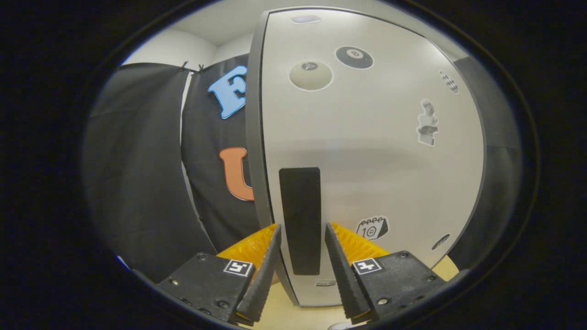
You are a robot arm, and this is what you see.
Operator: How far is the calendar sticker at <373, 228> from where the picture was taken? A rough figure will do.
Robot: It's 138 mm away.
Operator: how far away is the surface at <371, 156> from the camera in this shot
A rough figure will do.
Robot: About 130 mm.
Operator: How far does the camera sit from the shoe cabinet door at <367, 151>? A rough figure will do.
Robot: The depth is 129 mm.
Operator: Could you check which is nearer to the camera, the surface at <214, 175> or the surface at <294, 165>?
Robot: The surface at <294, 165>.
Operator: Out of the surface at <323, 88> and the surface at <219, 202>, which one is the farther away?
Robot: I think the surface at <219, 202>.
